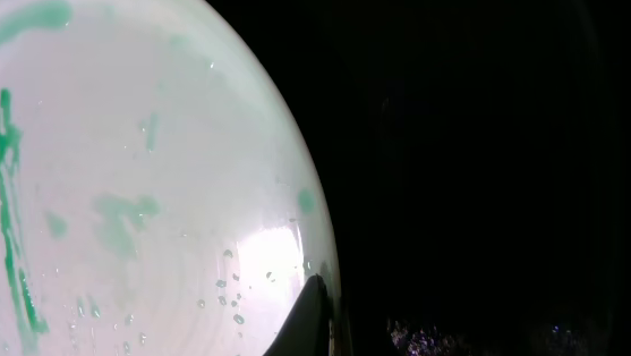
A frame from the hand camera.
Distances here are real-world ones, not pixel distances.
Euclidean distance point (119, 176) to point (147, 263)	2.9 centimeters
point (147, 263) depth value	11.9 centimeters
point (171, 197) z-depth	11.4 centimeters
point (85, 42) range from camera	11.5 centimeters
